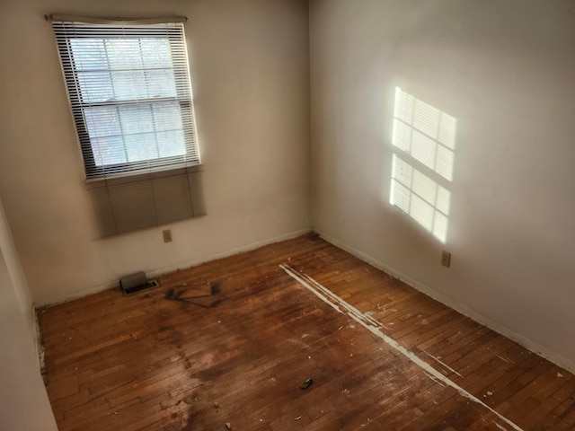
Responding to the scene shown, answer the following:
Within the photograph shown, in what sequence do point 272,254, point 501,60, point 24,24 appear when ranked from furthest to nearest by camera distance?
point 272,254
point 24,24
point 501,60

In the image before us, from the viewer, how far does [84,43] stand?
2.67m

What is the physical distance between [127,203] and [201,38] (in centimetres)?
145

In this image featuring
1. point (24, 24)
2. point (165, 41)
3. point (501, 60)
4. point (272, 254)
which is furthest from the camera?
point (272, 254)

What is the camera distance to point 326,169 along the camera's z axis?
375 cm

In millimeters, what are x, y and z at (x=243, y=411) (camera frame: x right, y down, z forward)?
(-222, 1001, 1947)

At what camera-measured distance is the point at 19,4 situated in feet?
7.98

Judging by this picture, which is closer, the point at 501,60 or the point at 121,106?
the point at 501,60

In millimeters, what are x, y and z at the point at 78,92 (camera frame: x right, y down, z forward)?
(-1493, -877, 2730)

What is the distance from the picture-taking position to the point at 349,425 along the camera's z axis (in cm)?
184

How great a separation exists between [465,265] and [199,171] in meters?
2.22

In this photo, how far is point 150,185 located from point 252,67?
1.34 meters

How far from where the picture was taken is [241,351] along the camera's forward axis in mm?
2387

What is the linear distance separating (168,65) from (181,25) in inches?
12.5

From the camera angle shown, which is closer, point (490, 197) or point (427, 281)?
point (490, 197)

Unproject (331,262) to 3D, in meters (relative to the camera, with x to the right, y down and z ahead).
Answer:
(0.40, 0.43, 3.50)

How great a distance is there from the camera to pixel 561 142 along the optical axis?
193 cm

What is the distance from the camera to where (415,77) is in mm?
2627

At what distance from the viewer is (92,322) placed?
9.05 feet

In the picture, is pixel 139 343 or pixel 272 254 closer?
pixel 139 343

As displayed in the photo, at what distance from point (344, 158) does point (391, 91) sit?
0.79 meters

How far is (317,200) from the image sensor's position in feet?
13.1

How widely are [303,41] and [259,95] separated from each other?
2.19ft
